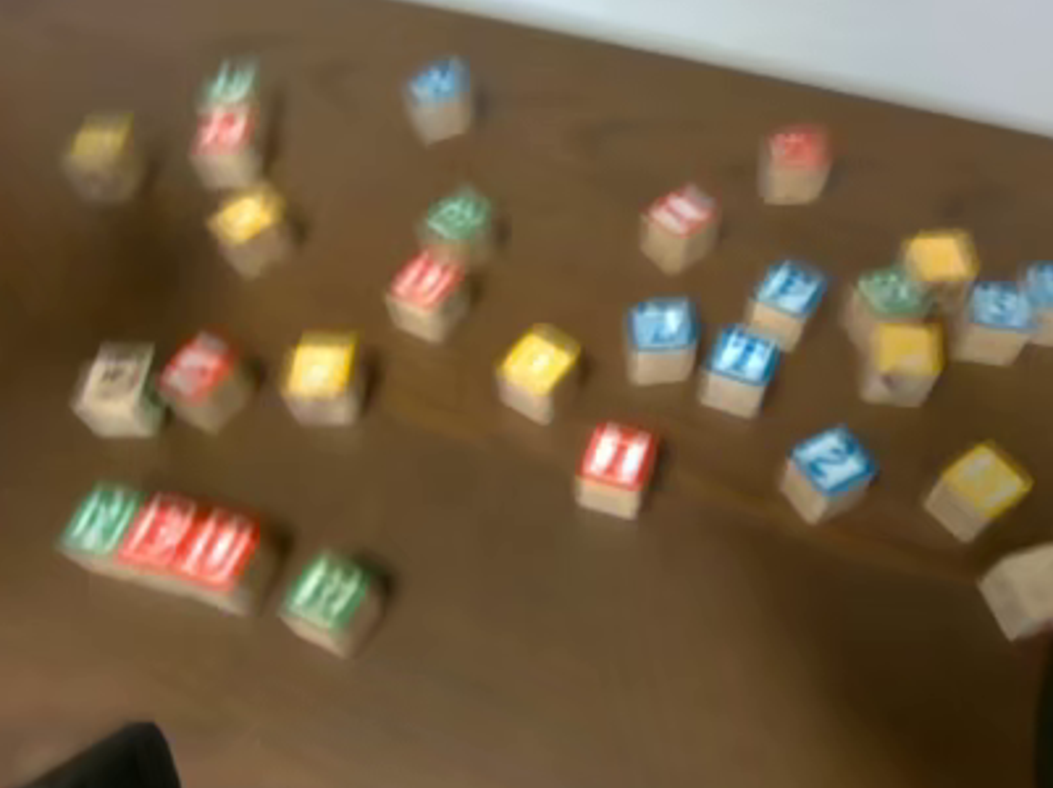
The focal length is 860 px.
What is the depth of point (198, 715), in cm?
38.7
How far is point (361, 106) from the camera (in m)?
0.586
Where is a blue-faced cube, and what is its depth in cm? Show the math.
Pixel: (663, 332)
Edges: (659, 298), (665, 382)
Size in pixels = √((665 - 659)² + (382 - 298)²) = 84 px
True size ≈ 4.5 cm
Depth = focal length · true size / size in pixels = 860 · 4.5 / 84 = 46.1 cm
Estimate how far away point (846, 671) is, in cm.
39.3
